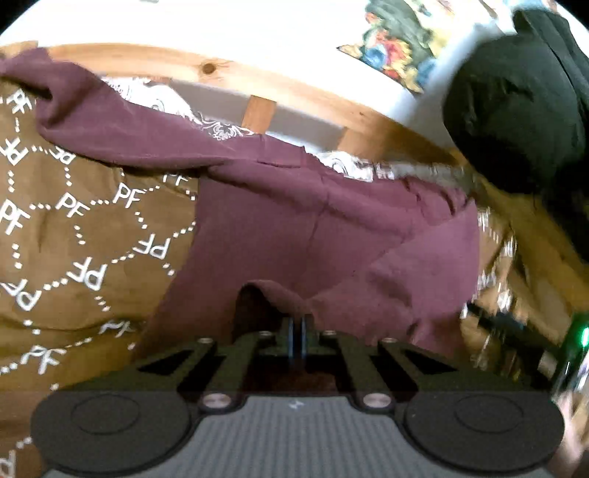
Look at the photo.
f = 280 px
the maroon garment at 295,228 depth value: 303 mm.
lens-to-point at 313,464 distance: 39 mm.
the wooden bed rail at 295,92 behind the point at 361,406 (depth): 376 mm.
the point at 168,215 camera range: 264 mm.
